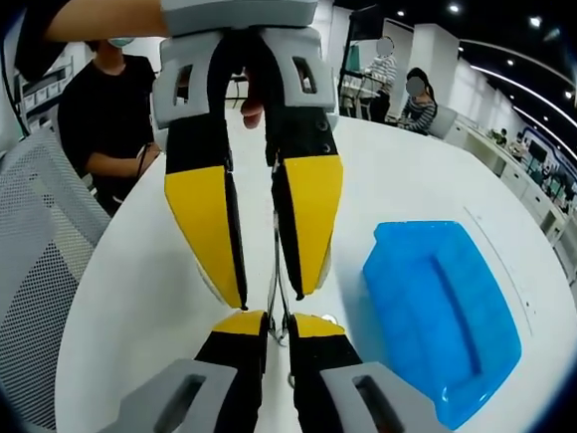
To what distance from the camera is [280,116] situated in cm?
6.9

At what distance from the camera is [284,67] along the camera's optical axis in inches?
2.86

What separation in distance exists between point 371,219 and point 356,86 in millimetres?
2029

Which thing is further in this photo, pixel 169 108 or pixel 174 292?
pixel 174 292

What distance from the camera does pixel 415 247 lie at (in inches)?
7.00

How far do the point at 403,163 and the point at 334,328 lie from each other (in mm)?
415

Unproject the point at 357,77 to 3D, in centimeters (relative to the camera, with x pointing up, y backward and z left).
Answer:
(116.0, -140.3, -58.6)

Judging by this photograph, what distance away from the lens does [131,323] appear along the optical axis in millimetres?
116

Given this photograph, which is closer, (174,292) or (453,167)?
(174,292)

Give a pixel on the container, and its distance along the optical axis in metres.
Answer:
(440, 313), 0.147 metres

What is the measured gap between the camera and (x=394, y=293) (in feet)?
0.424

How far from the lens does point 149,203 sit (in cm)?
22.3

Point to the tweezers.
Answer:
(276, 288)

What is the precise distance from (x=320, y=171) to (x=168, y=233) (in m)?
0.187

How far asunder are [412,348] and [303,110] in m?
0.148

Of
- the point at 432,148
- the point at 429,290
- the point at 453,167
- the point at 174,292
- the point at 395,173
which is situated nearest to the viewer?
the point at 174,292

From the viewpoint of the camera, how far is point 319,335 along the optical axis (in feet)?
0.267

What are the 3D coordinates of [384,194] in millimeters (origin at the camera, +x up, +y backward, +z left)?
(33, -289, -143)

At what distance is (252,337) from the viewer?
79 millimetres
